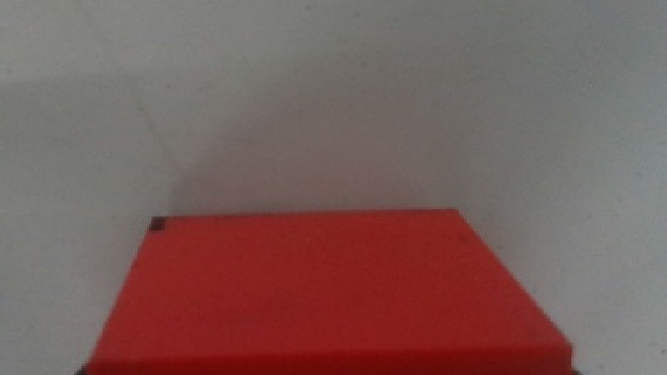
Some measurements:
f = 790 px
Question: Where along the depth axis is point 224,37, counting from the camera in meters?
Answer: 0.125 m

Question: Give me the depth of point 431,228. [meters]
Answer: 0.126 m

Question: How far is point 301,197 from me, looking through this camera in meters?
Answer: 0.132 m

